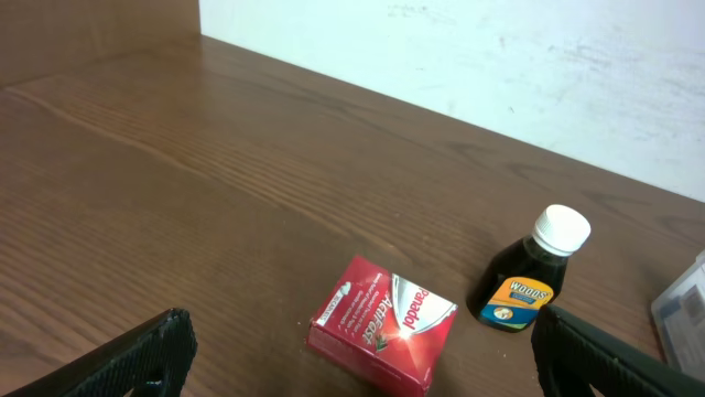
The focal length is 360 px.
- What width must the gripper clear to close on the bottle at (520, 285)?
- ~4.8 cm
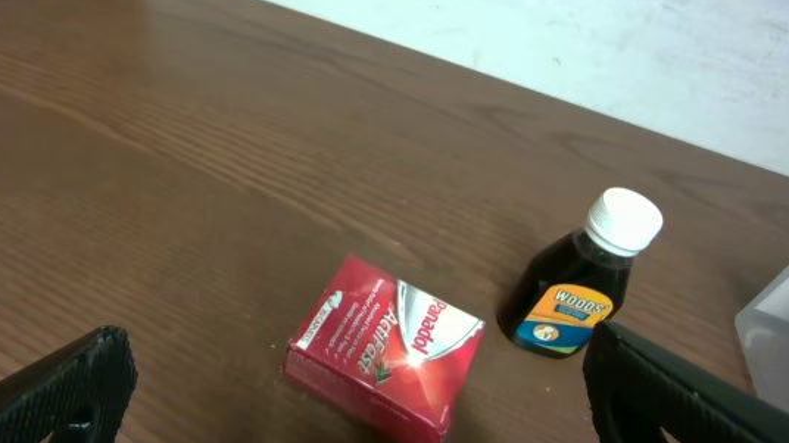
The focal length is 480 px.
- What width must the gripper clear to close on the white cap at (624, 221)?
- ~3.1 cm
